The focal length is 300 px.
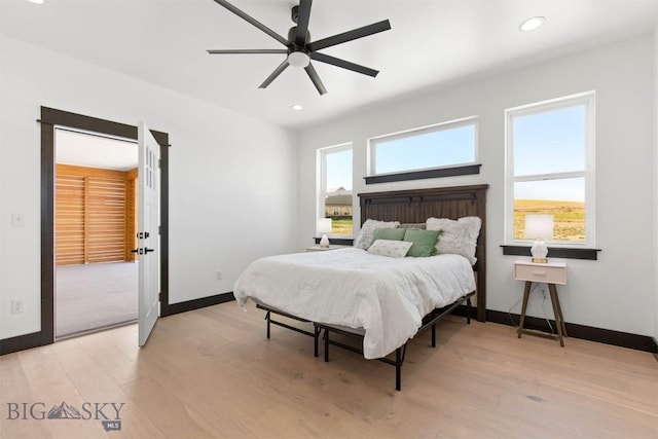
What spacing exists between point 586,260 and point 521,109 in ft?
5.68

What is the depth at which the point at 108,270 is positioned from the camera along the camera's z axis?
676 cm

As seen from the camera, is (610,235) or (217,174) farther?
(217,174)

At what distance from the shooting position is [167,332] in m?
3.10

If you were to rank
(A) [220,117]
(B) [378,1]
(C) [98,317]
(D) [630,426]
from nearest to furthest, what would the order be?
(D) [630,426], (B) [378,1], (C) [98,317], (A) [220,117]

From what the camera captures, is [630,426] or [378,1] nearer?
[630,426]

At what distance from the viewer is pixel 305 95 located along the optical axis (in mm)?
3857

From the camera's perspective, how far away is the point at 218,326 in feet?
10.8

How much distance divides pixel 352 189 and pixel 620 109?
10.4ft

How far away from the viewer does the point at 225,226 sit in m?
4.36

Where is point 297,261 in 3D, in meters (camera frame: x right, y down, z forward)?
(-0.28, 0.38, 2.66)

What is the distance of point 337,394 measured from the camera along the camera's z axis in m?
1.98

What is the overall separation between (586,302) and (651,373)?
76cm

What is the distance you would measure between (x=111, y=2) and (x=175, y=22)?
0.42m

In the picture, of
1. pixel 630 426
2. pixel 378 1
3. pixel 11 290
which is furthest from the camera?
pixel 11 290

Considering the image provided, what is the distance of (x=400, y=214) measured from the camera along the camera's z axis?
13.4 feet

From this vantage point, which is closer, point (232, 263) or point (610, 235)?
point (610, 235)

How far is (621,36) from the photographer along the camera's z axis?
2676mm

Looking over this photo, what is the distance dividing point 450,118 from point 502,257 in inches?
70.6

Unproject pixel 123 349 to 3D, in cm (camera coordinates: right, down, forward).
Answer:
(-184, 117, 267)

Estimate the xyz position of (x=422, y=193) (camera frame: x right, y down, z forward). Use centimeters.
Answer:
(122, -34, 390)

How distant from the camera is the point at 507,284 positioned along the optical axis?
3322 mm

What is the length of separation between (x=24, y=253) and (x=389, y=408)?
3.35 metres
